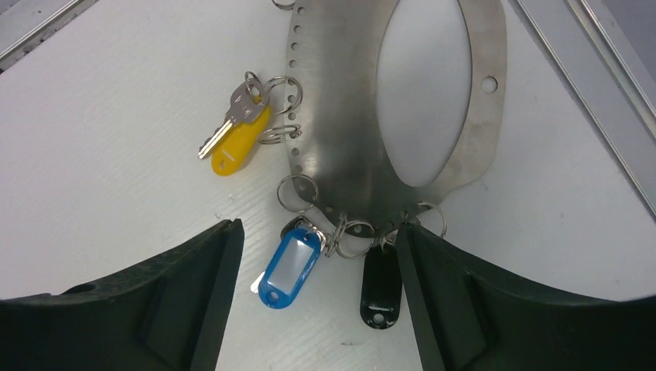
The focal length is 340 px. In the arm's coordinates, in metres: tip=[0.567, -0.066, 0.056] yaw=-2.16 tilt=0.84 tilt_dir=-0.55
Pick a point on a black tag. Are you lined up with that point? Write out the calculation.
Black tag: at (380, 290)
Going straight down, the gripper lands at: (323, 215)
Error right in the image ≈ 0.032 m
Error up in the image ≈ -0.041 m
Image right, in the arm's axes = (cos(yaw), sin(yaw)) = (cos(-2.16), sin(-2.16)) = (-0.556, -0.831)
Image up, in the arm's axes = (-sin(yaw), cos(yaw)) = (0.831, -0.556)
Move = error right · image right + error up · image up = 0.032 · (-0.556, -0.831) + (-0.041) · (0.831, -0.556) = (-0.052, -0.004) m
New position = tip + move = (0.567, -0.066) + (-0.052, -0.004) = (0.515, -0.070) m
Distance to move = √((-0.052)² + (-0.004)²) = 0.052 m
Lined up (within 0.02 m)? 0.052 ≥ 0.02, so no
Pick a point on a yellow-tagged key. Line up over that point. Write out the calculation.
Yellow-tagged key: at (236, 135)
Going straight down, the gripper lands at: (323, 215)
Error right in the image ≈ -0.047 m
Error up in the image ≈ 0.045 m
Image right, in the arm's axes = (cos(yaw), sin(yaw)) = (cos(-2.16), sin(-2.16)) = (-0.556, -0.831)
Image up, in the arm's axes = (-sin(yaw), cos(yaw)) = (0.831, -0.556)
Move = error right · image right + error up · image up = -0.047 · (-0.556, -0.831) + 0.045 · (0.831, -0.556) = (0.064, 0.014) m
New position = tip + move = (0.567, -0.066) + (0.064, 0.014) = (0.631, -0.052) m
Distance to move = √(0.064² + 0.014²) = 0.066 m
Lined up to begin with (within 0.02 m)? 0.066 ≥ 0.02, so no
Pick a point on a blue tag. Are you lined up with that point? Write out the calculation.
Blue tag: at (290, 267)
Going straight down, the gripper lands at: (323, 215)
Error right in the image ≈ -0.019 m
Error up in the image ≈ -0.029 m
Image right, in the arm's axes = (cos(yaw), sin(yaw)) = (cos(-2.16), sin(-2.16)) = (-0.556, -0.831)
Image up, in the arm's axes = (-sin(yaw), cos(yaw)) = (0.831, -0.556)
Move = error right · image right + error up · image up = -0.019 · (-0.556, -0.831) + (-0.029) · (0.831, -0.556) = (-0.014, 0.032) m
New position = tip + move = (0.567, -0.066) + (-0.014, 0.032) = (0.553, -0.034) m
Distance to move = √((-0.014)² + 0.032²) = 0.035 m
Lined up (within 0.02 m)? 0.035 ≥ 0.02, so no
